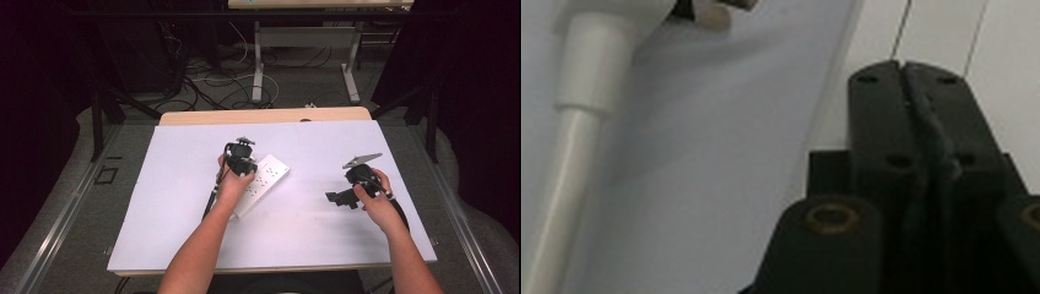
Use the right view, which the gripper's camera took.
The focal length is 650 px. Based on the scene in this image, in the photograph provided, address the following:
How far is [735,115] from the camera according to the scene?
0.138 m

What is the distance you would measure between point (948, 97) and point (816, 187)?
2.3 centimetres

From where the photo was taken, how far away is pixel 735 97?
0.457ft

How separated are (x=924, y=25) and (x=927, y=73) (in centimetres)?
2.2

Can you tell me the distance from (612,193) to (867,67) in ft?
0.194

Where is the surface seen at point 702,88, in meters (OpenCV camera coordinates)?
(-0.016, -0.012, 0.139)

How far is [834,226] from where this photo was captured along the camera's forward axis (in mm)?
73

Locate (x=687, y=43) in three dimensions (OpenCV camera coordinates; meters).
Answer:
(-0.019, -0.022, 0.142)

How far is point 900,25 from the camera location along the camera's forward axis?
118 mm

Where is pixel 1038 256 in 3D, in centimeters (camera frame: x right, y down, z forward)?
(2.7, 1.1, 6.5)

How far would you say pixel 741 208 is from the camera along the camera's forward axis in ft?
0.439

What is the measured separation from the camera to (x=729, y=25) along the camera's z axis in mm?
142

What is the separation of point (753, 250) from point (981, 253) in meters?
0.063

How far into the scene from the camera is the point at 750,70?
0.141 m

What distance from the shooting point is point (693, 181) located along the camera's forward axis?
0.442 feet

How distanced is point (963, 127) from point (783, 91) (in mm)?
62

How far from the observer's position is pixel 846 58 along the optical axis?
0.113m

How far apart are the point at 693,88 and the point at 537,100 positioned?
0.101 feet
